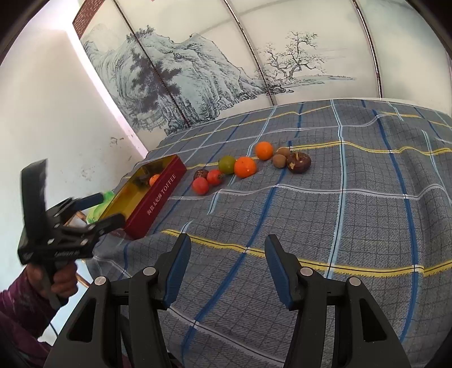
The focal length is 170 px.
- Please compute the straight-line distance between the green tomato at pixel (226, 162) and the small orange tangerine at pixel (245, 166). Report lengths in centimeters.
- approximately 4.8 cm
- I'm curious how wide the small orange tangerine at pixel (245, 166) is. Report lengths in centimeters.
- approximately 4.0 cm
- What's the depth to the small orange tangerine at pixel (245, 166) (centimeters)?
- approximately 29.7 cm
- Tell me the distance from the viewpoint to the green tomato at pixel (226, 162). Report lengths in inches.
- approximately 13.0 in
